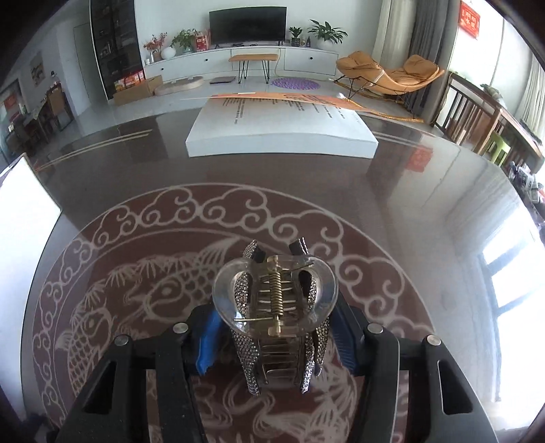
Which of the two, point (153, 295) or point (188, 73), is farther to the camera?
point (188, 73)

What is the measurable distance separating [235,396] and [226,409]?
0.011 meters

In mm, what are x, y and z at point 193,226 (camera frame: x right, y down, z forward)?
(-64, -6, 153)

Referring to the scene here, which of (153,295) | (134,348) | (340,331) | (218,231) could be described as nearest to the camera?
(134,348)

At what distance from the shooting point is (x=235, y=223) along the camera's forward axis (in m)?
0.155

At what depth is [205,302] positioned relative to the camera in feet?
0.400

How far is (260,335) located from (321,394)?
0.064m

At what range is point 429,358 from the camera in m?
0.051

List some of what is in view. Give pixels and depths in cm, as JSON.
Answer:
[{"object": "worktop", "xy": [307, 177], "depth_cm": 18.6}, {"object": "white box", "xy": [283, 136], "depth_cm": 19.2}]

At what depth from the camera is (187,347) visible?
0.223ft

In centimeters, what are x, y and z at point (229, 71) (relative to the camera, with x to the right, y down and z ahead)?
(-54.2, -190.7, 185.4)

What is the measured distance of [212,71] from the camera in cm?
184.1

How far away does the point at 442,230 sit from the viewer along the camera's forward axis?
0.160m

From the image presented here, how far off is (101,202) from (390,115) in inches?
80.68

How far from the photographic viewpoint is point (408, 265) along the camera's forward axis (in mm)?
140

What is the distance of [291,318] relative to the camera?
0.079 m

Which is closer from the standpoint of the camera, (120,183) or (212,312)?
(212,312)

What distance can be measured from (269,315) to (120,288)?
0.398ft
